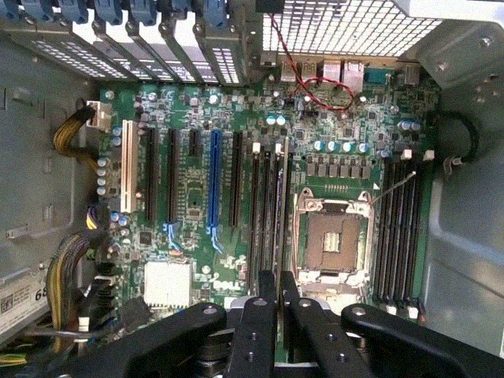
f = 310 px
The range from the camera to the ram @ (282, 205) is 29.6 centimeters.
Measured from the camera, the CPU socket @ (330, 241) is 30.0 centimeters away.
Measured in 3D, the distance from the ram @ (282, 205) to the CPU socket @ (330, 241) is 5.8 centimeters.
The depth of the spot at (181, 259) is 30.7 centimeters.
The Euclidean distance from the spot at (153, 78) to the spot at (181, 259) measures 17.5 centimeters.
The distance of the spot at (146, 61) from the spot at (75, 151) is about 9.9 centimeters.
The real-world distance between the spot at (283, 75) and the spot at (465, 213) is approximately 19.1 centimeters.
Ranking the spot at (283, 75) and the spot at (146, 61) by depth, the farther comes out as the spot at (283, 75).
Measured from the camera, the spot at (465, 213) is 25.0 centimeters away.
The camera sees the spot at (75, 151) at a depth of 26.1 centimeters.
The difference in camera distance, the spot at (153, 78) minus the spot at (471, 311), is 5.3 centimeters.
